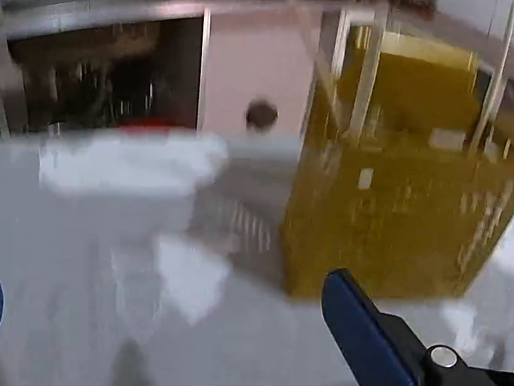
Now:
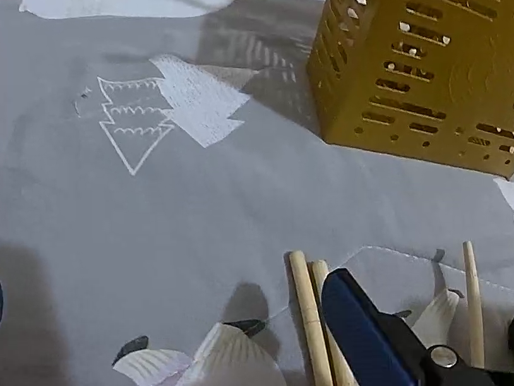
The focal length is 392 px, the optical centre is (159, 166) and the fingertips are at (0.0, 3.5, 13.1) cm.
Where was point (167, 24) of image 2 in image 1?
[164, 197]
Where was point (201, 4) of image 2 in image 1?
[193, 172]
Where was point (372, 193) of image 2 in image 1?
[326, 339]
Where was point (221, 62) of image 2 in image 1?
[209, 232]
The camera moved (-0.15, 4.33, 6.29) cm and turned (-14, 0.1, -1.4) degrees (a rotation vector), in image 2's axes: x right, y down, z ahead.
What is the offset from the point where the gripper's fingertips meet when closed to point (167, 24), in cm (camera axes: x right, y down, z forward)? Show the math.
Match in image 1: (164, 197)
Lens distortion: too large to triangulate
Depth ≈ 25.6 cm
Right of the camera ≈ 0.5 cm
Down from the camera ≈ -9.7 cm
From the fingertips = (right, down, depth) − fingertips = (0.5, -9.7, 25.6) − (0.0, 3.5, 13.1) = (0.5, -13.2, 12.5) cm
Would the fingertips close on that exact spot? no
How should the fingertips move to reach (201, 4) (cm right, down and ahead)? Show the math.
Match in image 1: (193, 172)
Lens distortion: too large to triangulate
Depth ≈ 27.7 cm
Right of the camera ≈ 3.2 cm
Down from the camera ≈ -12.2 cm
From the fingertips = (right, down, depth) − fingertips = (3.2, -12.2, 27.7) − (0.0, 3.5, 13.1) = (3.2, -15.7, 14.6) cm
Would the fingertips close on that exact spot? no
